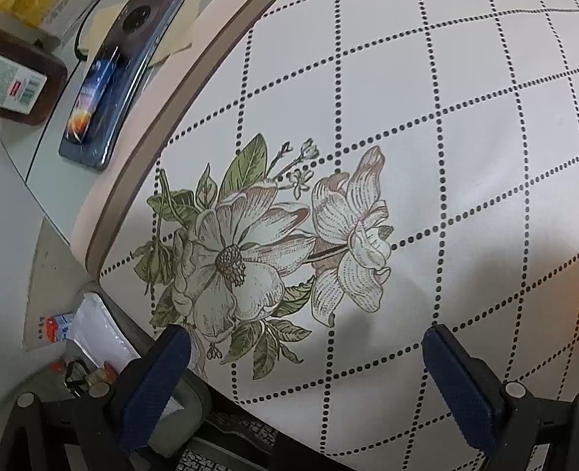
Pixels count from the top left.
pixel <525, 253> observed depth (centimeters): 13.7
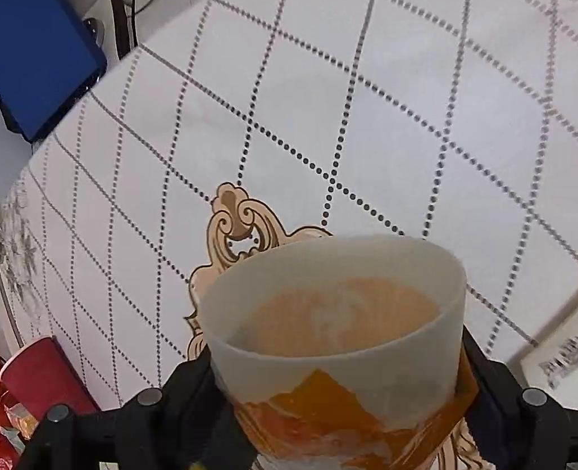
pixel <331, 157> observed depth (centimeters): 19.6
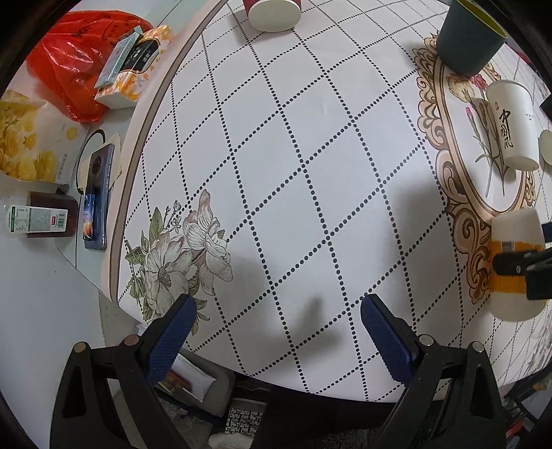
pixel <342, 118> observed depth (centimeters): 16.7
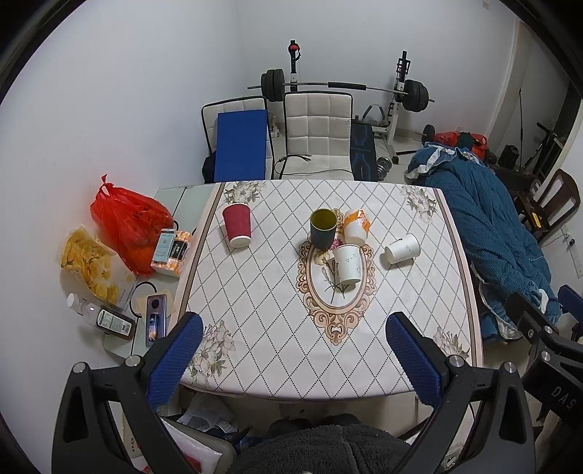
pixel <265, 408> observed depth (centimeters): 99.3
